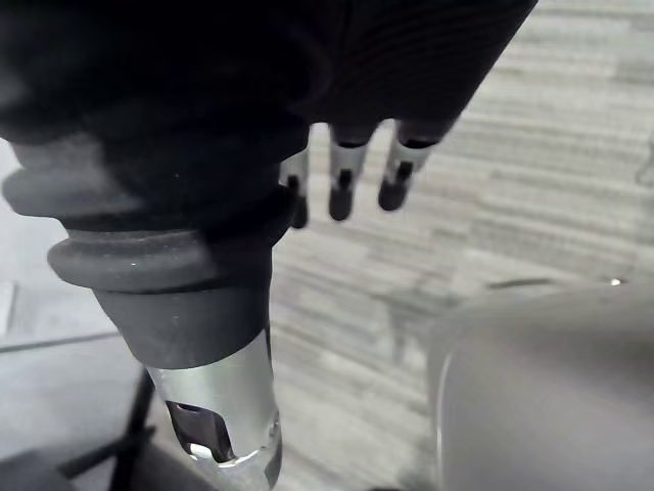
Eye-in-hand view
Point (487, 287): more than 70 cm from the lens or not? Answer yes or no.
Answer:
no
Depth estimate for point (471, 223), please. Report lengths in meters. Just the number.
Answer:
0.506
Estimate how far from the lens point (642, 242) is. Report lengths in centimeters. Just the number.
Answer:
42.1
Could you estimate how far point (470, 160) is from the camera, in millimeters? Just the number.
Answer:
508
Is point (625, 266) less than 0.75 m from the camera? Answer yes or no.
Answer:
yes
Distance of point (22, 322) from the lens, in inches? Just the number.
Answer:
18.4
